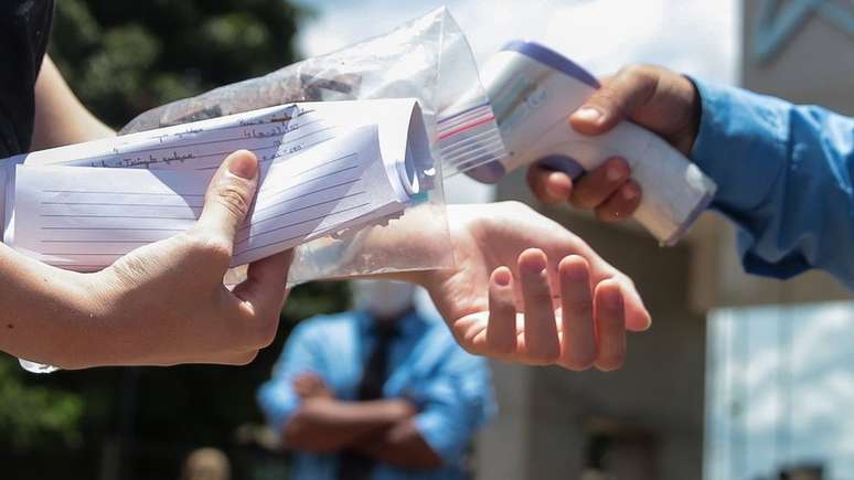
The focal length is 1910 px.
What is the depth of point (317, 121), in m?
0.957
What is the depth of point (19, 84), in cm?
100.5
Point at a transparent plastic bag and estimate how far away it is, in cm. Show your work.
Pixel: (372, 76)
Edges: (21, 361), (481, 89)
Span in the image = √((481 - 21)² + (361 - 89)²) = 534 px
Actual span ≈ 28.7 cm
Depth = focal length × actual span / span in the image = 1910 × 28.7 / 534 = 102.7 cm
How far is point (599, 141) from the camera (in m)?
1.200
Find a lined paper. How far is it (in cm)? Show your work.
Pixel: (175, 205)
Edges: (13, 222), (407, 199)
Span in the image = √((407 - 13)² + (222 - 199)²) = 395 px
Actual span ≈ 19.4 cm
Depth = focal length × actual span / span in the image = 1910 × 19.4 / 395 = 93.8 cm
